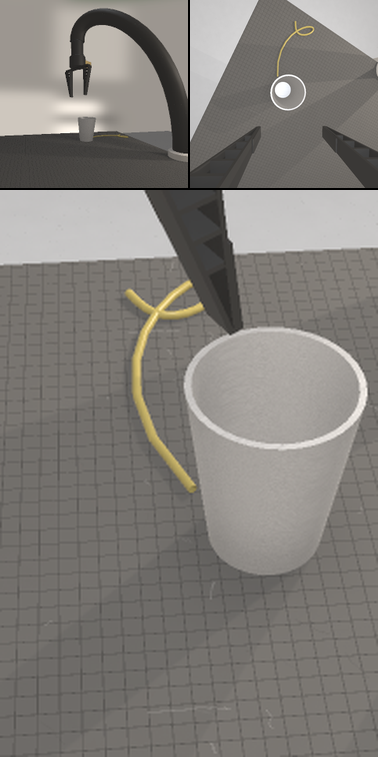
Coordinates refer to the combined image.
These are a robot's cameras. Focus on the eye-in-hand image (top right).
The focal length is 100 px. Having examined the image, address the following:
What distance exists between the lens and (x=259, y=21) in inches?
11.07

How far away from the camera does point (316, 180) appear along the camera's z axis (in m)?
0.361

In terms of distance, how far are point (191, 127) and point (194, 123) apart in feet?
0.188

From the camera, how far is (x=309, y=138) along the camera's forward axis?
0.340 m

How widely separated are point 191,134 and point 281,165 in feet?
4.372

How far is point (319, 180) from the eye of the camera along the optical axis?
0.363 meters

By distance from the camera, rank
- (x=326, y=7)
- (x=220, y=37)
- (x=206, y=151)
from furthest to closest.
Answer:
1. (x=326, y=7)
2. (x=220, y=37)
3. (x=206, y=151)

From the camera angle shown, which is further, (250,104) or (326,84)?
(326,84)

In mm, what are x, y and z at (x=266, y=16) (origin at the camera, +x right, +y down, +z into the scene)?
(-49, -209, 282)

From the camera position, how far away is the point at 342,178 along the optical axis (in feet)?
1.232

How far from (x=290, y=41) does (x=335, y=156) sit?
1.342 feet

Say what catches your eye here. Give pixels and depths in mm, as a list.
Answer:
- cup (288, 92): 309 mm

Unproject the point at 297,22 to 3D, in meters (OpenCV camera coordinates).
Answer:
(0.040, -0.204, 0.296)

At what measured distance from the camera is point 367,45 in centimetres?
135.7

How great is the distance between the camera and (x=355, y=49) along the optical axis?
1.084ft

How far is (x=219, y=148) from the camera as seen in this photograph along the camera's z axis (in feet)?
0.988

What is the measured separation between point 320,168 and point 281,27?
46.6 cm

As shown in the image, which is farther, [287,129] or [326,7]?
[326,7]
